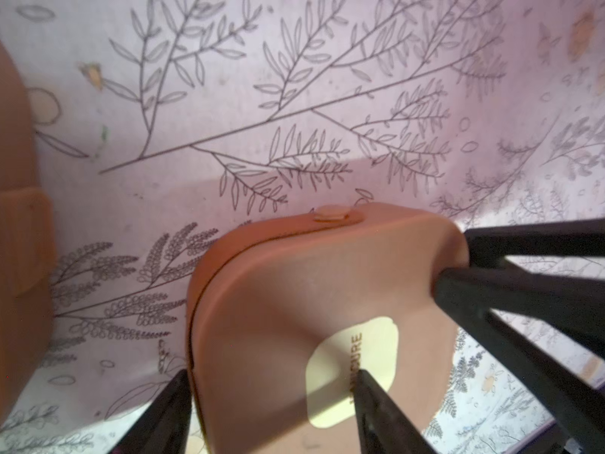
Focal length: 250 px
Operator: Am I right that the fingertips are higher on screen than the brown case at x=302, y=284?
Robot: No.
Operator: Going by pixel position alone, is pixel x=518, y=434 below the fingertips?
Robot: Yes.
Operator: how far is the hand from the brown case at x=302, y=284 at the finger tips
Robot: 0.043 m, roughly.
